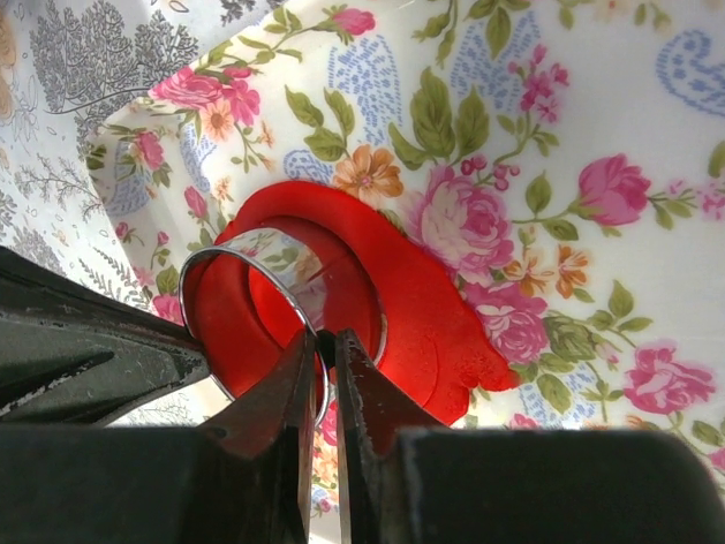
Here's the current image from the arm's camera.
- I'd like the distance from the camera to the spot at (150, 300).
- Roughly 23.6 centimeters.
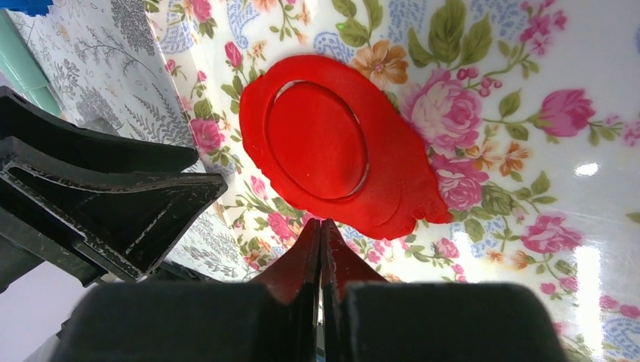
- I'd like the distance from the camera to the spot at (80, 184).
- Roughly 15.7 centimeters.
